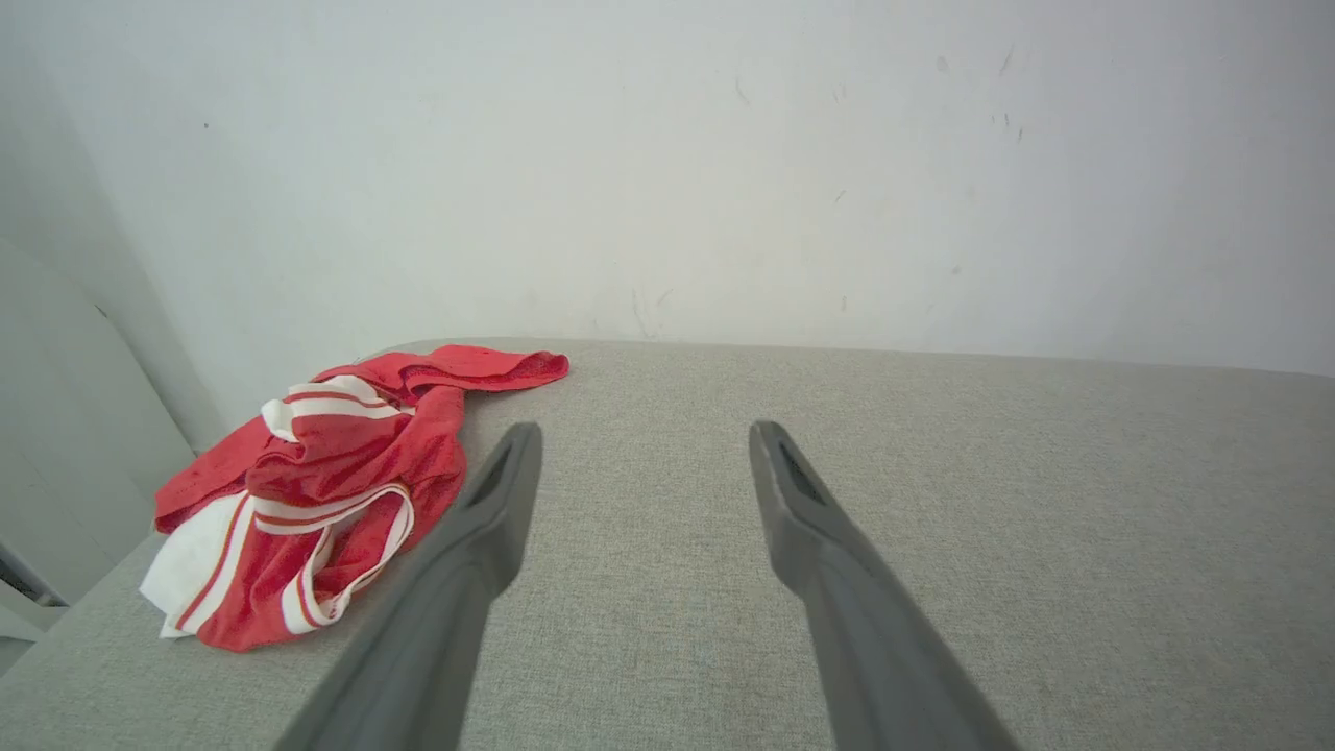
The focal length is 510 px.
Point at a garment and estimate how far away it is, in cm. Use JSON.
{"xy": [321, 488], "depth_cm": 26.2}
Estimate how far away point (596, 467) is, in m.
0.34
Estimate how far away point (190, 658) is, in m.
0.24
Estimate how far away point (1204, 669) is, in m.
0.22
